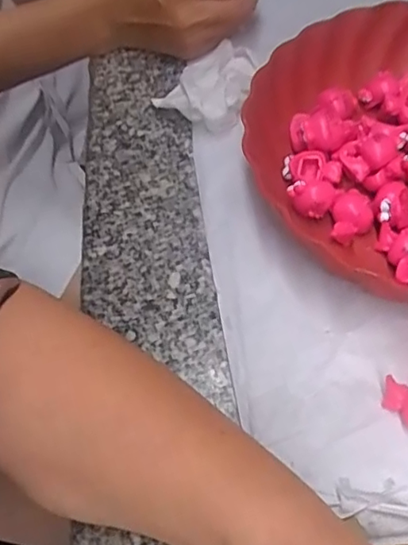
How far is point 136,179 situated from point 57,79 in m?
0.351

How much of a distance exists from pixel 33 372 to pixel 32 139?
41.7 cm

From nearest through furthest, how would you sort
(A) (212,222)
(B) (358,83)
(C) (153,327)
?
(C) (153,327) → (A) (212,222) → (B) (358,83)

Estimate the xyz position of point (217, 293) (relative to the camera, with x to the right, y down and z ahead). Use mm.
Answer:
(8, 12, 349)

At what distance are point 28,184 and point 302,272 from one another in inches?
14.48

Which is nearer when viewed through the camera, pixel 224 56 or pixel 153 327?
pixel 153 327

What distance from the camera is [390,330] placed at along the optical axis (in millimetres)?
316

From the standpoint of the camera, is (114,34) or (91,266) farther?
(114,34)

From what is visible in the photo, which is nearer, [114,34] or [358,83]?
[358,83]

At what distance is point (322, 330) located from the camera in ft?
1.032

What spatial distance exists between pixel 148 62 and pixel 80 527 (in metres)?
0.345

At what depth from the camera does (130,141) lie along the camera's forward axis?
1.395 feet

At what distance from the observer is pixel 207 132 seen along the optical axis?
0.414 meters

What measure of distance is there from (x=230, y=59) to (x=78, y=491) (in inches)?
12.50

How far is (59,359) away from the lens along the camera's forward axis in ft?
0.888

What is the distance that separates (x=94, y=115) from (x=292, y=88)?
0.150 m

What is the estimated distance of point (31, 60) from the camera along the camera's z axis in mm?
458

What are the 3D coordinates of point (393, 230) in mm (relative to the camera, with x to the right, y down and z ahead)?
(111, -25, 341)

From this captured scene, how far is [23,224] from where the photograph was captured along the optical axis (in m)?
0.583

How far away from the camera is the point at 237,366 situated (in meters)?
0.318

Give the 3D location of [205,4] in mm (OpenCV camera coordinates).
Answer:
(2, -192, 421)

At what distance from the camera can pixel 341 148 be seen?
1.197ft

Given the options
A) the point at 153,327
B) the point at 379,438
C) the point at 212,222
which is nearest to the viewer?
the point at 379,438
